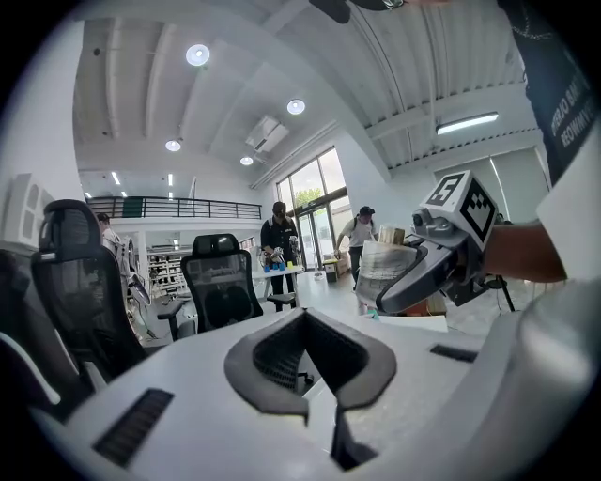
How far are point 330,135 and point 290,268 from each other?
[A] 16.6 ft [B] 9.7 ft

[A]

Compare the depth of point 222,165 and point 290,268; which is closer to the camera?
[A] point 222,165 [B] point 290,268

[B]

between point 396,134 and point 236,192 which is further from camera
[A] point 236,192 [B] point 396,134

[A]

